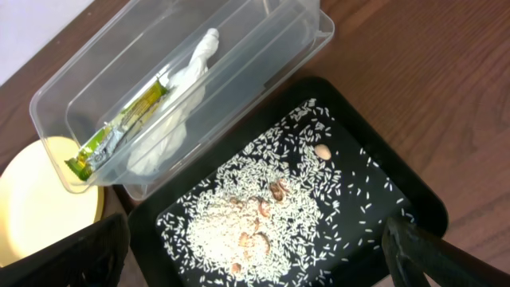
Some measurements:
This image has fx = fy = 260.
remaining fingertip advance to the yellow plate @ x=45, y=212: 8.3 inches
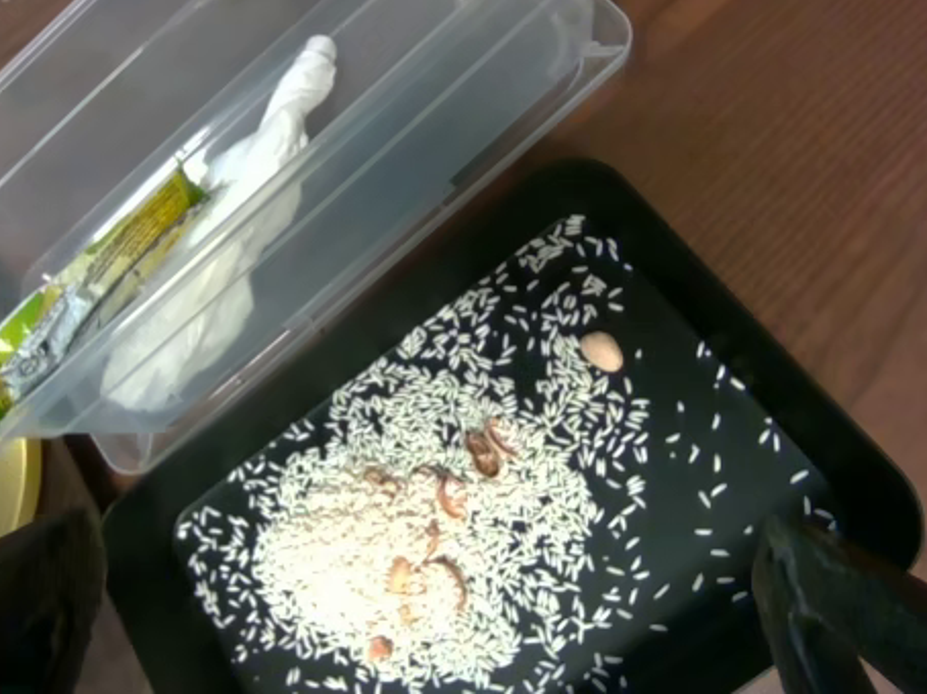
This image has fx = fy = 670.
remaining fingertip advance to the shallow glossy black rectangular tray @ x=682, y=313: 7.1 inches
